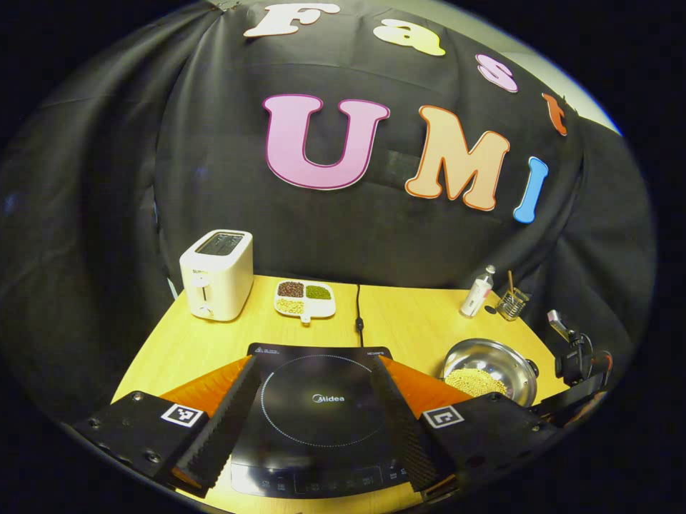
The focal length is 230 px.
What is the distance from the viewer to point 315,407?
0.270 meters

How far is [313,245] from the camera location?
0.651 meters

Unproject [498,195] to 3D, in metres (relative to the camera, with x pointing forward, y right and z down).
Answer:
(0.592, 0.512, -0.226)

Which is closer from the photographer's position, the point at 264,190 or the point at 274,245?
the point at 264,190

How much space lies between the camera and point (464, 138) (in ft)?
1.602

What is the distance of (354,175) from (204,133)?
0.443m

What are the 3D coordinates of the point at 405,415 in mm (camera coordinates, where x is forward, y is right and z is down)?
(76, 31, 80)

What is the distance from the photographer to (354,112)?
18.31 inches

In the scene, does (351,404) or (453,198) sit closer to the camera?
(351,404)

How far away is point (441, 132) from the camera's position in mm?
480

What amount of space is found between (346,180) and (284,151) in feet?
0.603

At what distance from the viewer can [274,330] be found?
1.528 ft

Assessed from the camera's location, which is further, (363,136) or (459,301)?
(459,301)

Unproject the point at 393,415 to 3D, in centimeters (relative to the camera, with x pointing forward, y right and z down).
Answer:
(8.8, 2.9, 9.1)

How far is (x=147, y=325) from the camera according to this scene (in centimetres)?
57.1

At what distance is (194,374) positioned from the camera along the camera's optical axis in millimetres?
295

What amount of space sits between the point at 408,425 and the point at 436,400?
24 millimetres

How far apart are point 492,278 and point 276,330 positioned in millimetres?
802

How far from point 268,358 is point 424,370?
0.327 m

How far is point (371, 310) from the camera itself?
1.981 feet

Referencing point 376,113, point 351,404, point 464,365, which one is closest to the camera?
point 351,404

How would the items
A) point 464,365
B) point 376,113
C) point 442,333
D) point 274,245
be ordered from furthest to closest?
point 274,245
point 442,333
point 376,113
point 464,365

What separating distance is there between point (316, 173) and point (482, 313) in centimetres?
72.0
